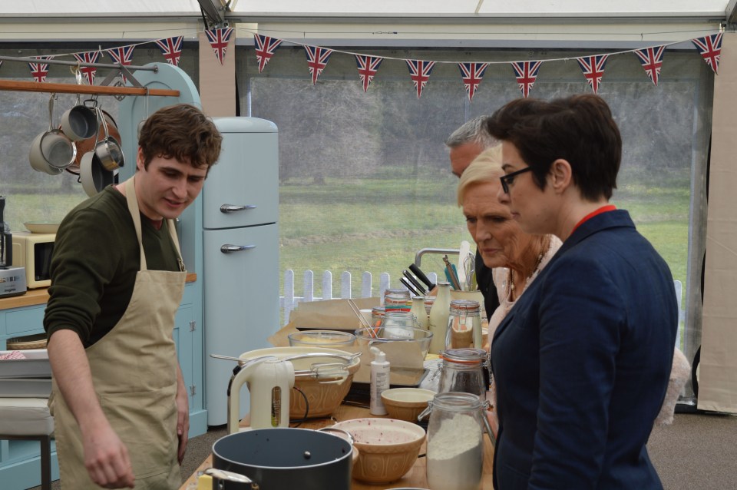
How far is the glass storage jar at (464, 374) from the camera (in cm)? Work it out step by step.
Edge pixels: (482, 349), (482, 401)
True size ≈ 11.1 cm
Size in pixels = 401 - 349 = 52 px
Focal length ≈ 790 px
Distance = focal length · true size / size in pixels = 790 · 11.1 / 52 = 168.6 cm
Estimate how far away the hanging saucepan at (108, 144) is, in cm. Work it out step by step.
Edge pixels: (95, 107), (123, 166)
True size ≈ 33.7 cm
Size in pixels = √((123 - 95)² + (166 - 107)²) = 65 px
Distance = focal length · true size / size in pixels = 790 · 33.7 / 65 = 409.6 cm
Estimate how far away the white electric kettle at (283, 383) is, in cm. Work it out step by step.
Edge pixels: (227, 393), (352, 377)
True size ≈ 25.7 cm
Size in pixels = √((352 - 227)² + (393 - 377)²) = 126 px
Distance = focal length · true size / size in pixels = 790 · 25.7 / 126 = 161.1 cm
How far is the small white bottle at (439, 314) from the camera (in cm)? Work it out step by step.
Edge pixels: (443, 282), (434, 353)
True size ≈ 24.5 cm
Size in pixels = √((443 - 434)² + (353 - 282)²) = 72 px
Distance = focal length · true size / size in pixels = 790 · 24.5 / 72 = 268.8 cm
